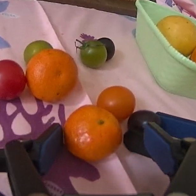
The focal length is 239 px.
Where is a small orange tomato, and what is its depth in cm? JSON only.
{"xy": [116, 103], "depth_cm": 18.9}
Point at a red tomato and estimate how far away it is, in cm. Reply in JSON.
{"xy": [5, 79], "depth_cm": 15.9}
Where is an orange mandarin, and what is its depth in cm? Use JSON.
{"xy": [92, 133], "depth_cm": 14.6}
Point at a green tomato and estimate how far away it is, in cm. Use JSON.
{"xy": [92, 53], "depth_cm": 23.7}
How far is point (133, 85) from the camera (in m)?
0.252
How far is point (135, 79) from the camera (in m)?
0.262
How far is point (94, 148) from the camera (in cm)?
14.5
